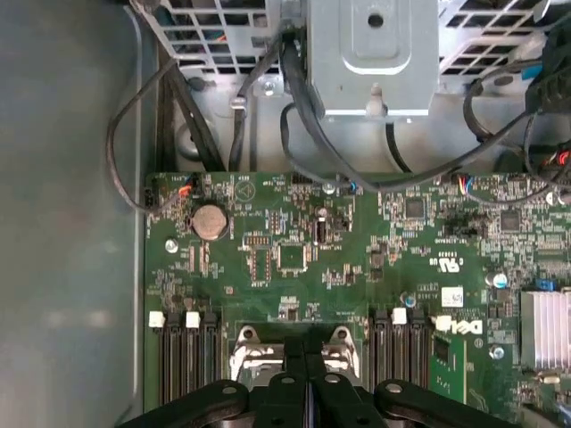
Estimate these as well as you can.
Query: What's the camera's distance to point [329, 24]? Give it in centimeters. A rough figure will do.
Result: Around 13 centimeters.
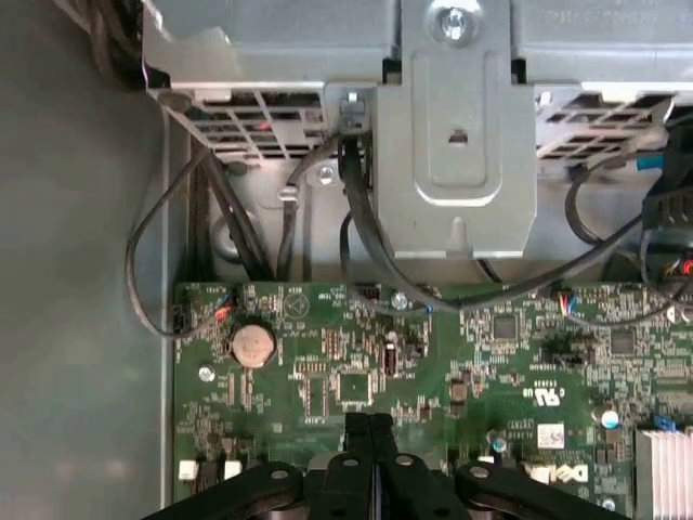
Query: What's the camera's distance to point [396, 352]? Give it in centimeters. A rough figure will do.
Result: Around 20 centimeters.
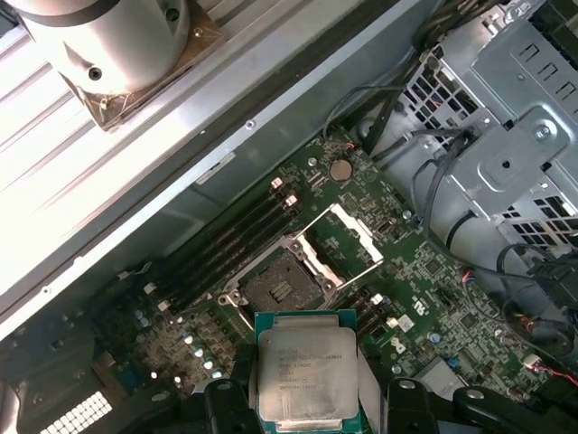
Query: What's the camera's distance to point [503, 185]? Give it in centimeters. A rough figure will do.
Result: Around 25 centimeters.
